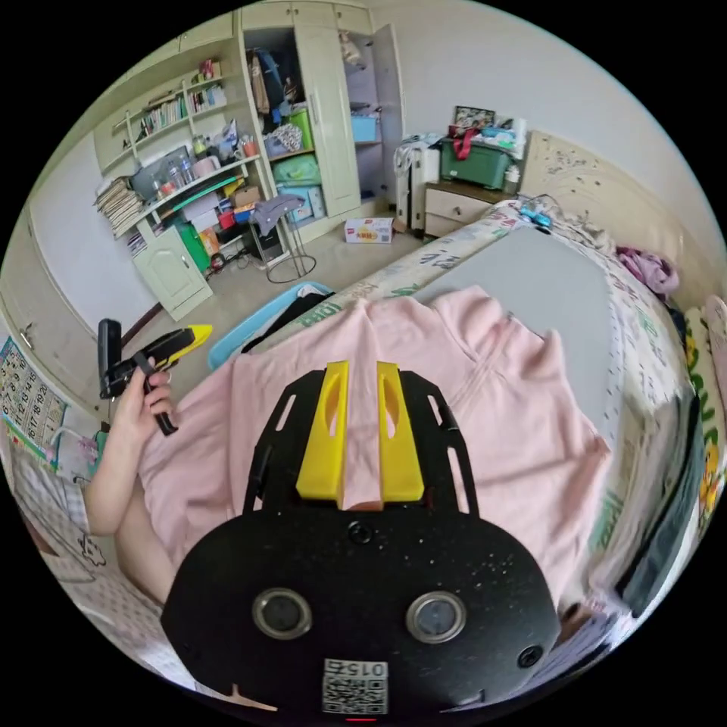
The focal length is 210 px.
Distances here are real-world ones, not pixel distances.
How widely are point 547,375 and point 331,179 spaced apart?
77.12 inches

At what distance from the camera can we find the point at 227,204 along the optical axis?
1.188 m

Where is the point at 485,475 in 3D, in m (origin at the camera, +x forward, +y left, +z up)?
(0.193, -0.132, -0.119)

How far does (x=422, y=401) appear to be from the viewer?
8.9 cm

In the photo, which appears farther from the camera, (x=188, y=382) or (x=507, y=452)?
(x=188, y=382)

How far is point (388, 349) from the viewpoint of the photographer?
1.005 ft

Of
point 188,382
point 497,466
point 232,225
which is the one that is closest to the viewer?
point 497,466

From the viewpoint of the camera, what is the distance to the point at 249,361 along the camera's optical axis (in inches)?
11.74

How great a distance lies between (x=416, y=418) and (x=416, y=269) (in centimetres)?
48.1

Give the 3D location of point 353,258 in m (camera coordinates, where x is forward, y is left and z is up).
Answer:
(1.371, 0.078, 0.753)

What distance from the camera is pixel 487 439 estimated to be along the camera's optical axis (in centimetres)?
21.6

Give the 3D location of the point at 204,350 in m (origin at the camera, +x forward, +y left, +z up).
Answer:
(1.056, 0.955, 0.099)

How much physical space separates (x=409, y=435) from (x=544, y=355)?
1.018ft

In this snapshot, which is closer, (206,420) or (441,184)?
(206,420)

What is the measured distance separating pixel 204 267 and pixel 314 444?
187.4 centimetres

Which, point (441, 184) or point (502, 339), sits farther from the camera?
point (441, 184)

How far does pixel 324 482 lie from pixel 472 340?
302mm

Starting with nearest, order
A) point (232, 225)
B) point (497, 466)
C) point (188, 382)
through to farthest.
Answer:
1. point (497, 466)
2. point (188, 382)
3. point (232, 225)

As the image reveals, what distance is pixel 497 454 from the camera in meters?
0.204

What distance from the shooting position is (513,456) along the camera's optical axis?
0.654 feet

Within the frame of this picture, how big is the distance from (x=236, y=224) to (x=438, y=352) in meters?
1.973

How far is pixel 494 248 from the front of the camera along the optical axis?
50.6 centimetres

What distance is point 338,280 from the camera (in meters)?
1.236
